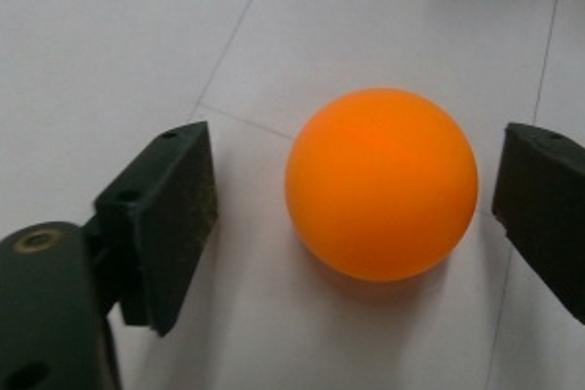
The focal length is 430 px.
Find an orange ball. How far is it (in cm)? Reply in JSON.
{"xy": [382, 185], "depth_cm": 7.4}
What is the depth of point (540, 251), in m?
0.086
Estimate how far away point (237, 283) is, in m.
0.101
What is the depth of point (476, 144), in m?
0.124
